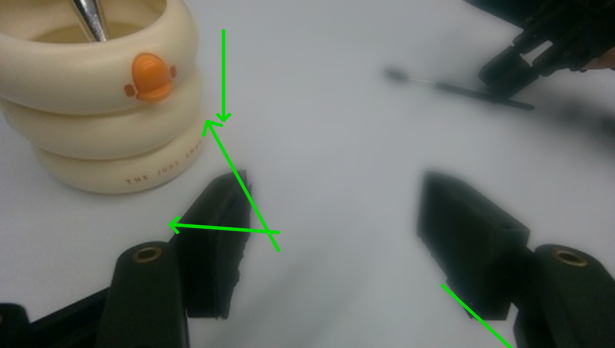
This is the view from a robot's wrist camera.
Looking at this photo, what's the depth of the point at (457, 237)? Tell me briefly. Roughly 3.2 inches from the viewpoint.
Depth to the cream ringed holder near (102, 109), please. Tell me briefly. About 5.6 inches from the camera.
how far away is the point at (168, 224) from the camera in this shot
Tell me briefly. Maybe 7.7 inches.
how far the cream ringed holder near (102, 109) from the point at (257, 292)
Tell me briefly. They're about 4.8 inches apart.
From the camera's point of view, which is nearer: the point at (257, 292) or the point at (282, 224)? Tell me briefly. Should be the point at (257, 292).
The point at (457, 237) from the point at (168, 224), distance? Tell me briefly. roughly 6.7 inches
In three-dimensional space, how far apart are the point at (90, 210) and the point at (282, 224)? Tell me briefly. ~4.6 inches
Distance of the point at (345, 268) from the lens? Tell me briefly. The camera is 7.8 inches from the point at (345, 268).
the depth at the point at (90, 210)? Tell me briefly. 7.6 inches.
